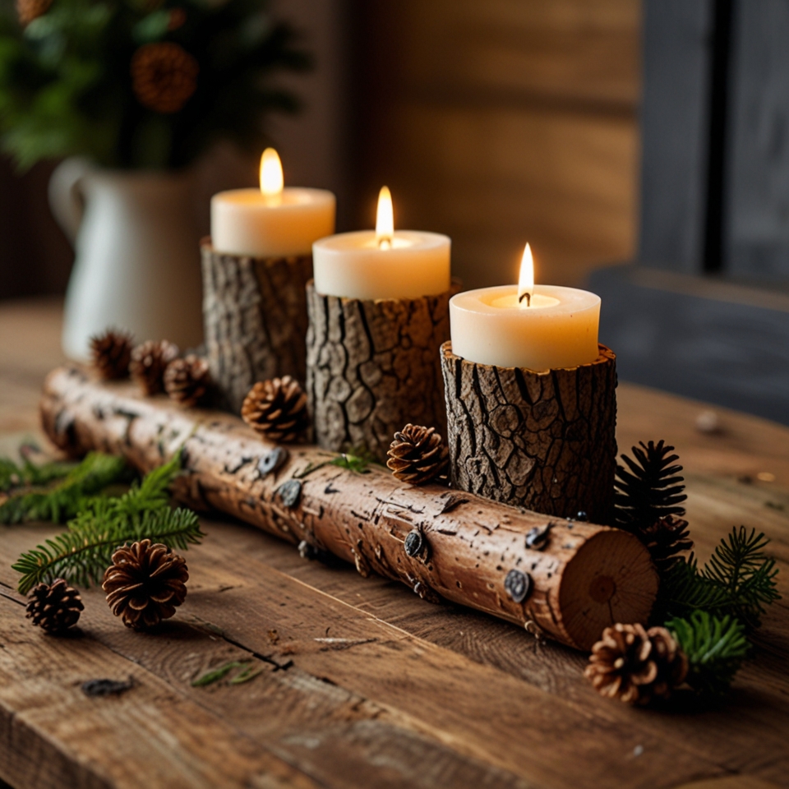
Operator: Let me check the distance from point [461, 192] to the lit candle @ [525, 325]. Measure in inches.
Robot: Roughly 38.2 in
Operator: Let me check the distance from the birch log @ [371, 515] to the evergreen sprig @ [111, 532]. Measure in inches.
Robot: Roughly 5.9 in
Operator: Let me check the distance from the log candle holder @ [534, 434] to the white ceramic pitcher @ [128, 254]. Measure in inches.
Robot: Roughly 26.5 in
